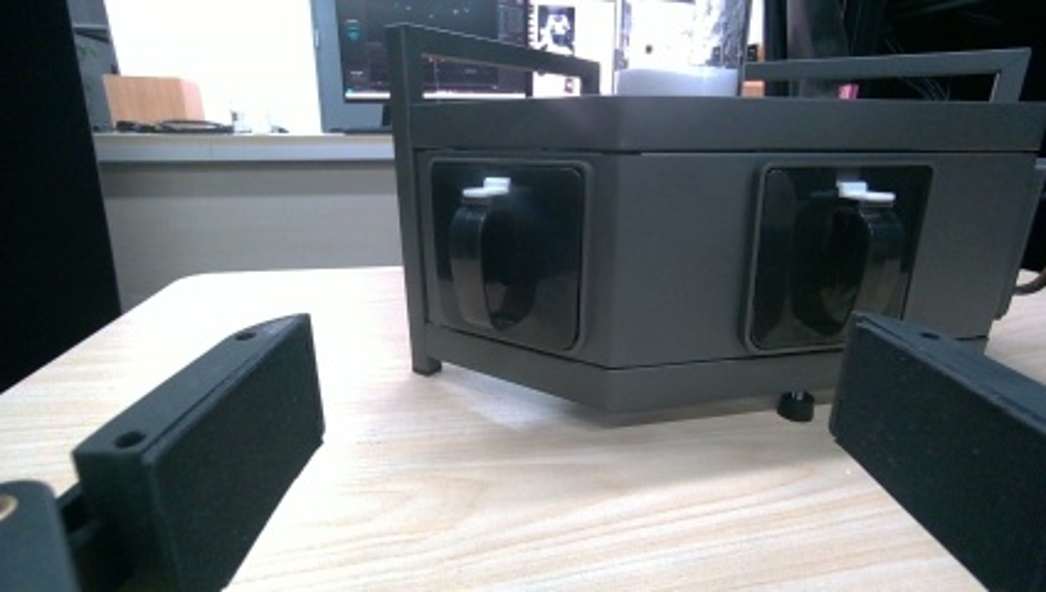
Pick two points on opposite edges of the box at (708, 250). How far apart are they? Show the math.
Physical size: about 10.0 cm
Opposite edges: (703, 404), (715, 96)
Size in the image = sqrt((715 - 703)^2 + (404 - 96)^2) = 308 px
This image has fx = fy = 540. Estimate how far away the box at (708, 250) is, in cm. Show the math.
Depth = focal length * physical size / size in the image = 540 * 10.0 / 308 = 17.5 cm
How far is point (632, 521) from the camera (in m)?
0.14
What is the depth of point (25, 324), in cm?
90.5
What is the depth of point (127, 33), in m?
3.06
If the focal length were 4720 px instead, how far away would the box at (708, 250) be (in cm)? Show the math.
Depth = focal length * physical size / size in the image = 4720 * 10.0 / 308 = 153.2 cm
